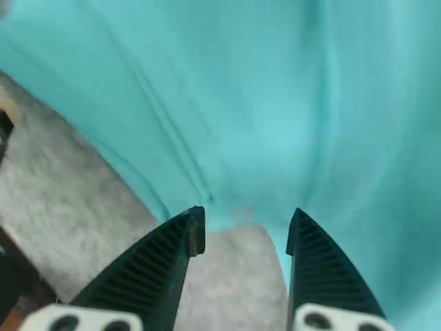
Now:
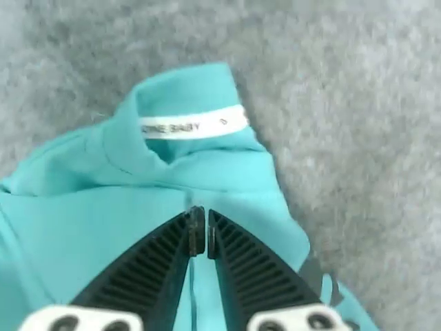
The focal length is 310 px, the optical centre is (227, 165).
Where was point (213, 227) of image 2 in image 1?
moved
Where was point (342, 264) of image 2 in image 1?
out of view
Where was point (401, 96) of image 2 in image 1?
out of view
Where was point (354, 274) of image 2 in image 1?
out of view
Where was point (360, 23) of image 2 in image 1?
out of view
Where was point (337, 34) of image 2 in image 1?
out of view
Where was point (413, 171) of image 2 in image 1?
out of view
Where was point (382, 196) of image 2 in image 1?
out of view
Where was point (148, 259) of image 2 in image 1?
on the gripper
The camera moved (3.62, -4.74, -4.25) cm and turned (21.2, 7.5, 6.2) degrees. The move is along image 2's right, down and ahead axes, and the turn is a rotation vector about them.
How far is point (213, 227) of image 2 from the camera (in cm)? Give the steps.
In image 1: it moved, so can't triangulate
Depth by eye ≈ 11.9 cm
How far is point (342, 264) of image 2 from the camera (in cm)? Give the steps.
In image 1: out of view, so can't triangulate
Depth by eye ≈ 17.7 cm
